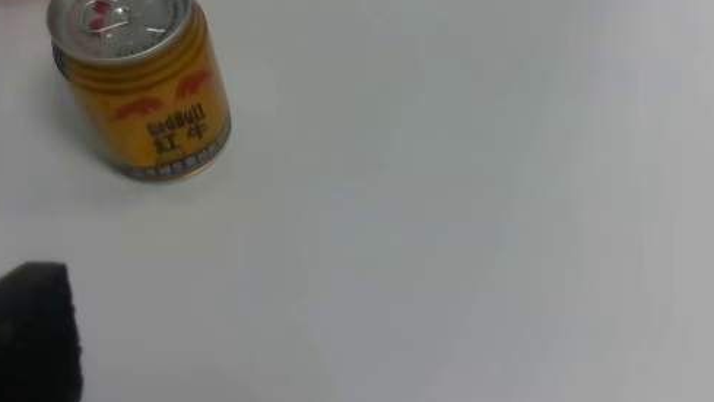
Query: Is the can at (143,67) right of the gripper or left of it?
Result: Left.
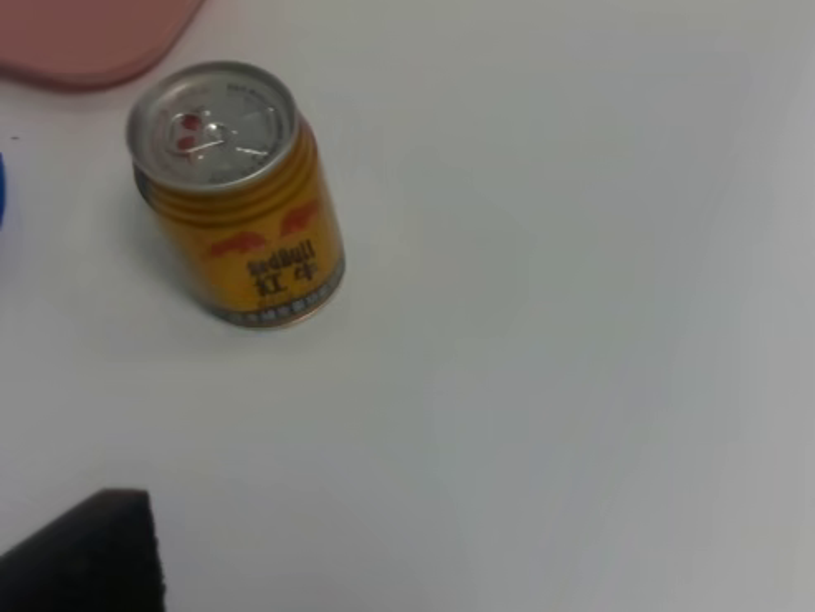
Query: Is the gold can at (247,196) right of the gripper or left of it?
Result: Left.
